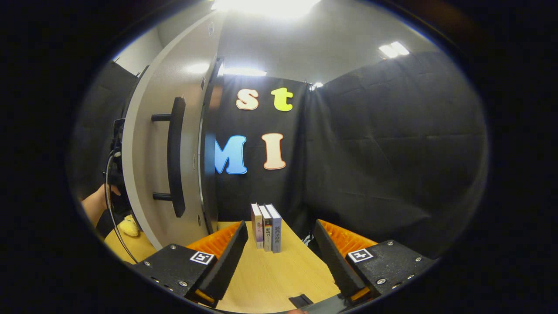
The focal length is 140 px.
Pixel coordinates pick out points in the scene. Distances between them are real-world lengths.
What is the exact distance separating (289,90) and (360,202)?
1164 mm

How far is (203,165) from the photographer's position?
41.8cm

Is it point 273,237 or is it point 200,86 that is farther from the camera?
point 273,237

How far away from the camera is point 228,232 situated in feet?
0.39

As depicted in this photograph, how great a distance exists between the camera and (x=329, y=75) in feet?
5.41

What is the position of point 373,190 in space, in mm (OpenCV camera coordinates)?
(465, 173, 565)

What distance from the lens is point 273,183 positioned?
3.430 feet

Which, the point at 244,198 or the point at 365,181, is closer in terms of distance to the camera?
the point at 365,181

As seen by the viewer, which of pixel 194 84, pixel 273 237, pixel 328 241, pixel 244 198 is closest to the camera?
pixel 328 241

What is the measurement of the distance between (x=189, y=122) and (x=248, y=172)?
736mm

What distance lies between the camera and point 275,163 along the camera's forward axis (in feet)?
3.47

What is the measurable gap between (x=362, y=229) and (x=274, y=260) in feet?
1.59

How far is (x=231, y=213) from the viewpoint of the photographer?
93.8cm

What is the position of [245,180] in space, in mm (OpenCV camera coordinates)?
(-254, 168, 990)

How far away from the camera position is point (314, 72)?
1619mm

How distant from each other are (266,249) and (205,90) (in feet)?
2.69

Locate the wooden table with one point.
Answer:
[270,274]

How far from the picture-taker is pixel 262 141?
1.04 m
